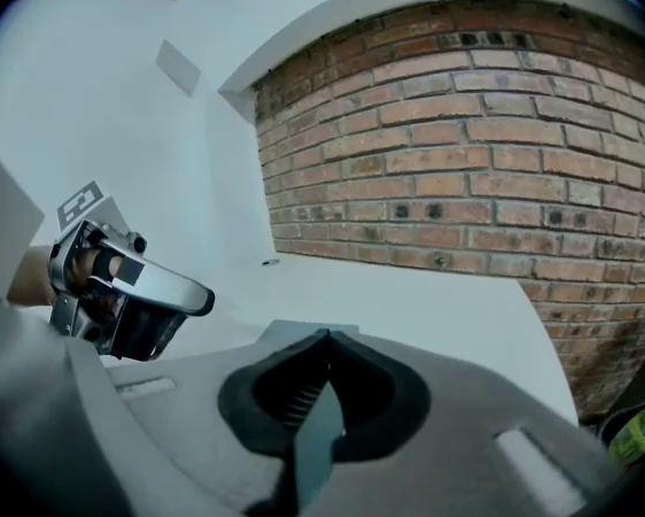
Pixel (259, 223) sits 67 cm from the camera.
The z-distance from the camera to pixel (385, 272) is 43 cm.
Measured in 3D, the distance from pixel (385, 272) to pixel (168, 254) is 64 cm.
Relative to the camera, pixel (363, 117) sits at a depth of 36 cm.
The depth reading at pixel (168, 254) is 44 cm.
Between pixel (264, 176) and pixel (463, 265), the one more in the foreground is pixel (463, 265).
